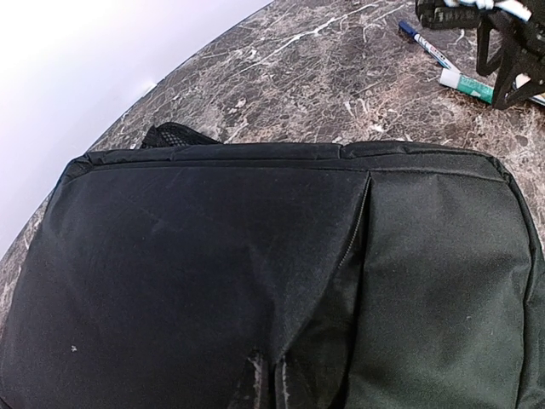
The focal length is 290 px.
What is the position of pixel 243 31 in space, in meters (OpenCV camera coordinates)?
(-0.035, -0.288, 0.424)

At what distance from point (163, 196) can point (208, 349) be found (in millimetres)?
111

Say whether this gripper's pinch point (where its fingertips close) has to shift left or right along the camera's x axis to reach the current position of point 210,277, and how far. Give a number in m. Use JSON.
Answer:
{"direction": "left", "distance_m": 0.034}

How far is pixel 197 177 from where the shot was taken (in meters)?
0.199

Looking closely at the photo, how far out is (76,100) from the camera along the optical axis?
1.200 feet

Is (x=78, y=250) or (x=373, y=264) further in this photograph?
(x=78, y=250)

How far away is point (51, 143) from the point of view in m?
0.373

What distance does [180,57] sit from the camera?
1.466 ft

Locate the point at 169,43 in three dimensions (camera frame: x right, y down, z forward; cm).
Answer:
(-15.8, -27.0, 41.6)

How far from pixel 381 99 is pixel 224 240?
0.238m

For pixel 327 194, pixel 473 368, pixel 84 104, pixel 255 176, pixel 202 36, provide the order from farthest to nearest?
pixel 202 36 → pixel 84 104 → pixel 255 176 → pixel 327 194 → pixel 473 368

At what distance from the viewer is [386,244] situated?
0.145 metres

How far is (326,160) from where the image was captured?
0.576 feet

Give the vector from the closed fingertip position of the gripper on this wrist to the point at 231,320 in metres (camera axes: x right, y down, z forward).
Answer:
(-0.020, 0.007, 0.053)

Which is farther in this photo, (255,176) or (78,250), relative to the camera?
(78,250)

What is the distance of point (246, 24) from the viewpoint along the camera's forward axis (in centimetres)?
43.4

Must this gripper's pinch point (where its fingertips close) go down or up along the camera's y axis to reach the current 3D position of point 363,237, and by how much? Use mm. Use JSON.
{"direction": "up", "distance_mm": 37}

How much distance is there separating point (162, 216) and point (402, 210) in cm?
15.3

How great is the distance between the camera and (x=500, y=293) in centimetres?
11.4

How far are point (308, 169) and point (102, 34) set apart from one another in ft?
1.270

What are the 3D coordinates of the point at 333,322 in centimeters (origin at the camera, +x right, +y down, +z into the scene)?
(3.3, 5.7, 13.4)

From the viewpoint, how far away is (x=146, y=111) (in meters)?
0.392

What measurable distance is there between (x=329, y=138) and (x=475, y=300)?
20.8cm

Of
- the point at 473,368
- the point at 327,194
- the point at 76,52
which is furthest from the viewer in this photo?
the point at 76,52

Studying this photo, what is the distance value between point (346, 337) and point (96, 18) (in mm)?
474

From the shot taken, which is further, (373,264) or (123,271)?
(123,271)

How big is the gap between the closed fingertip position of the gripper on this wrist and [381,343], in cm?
6.4
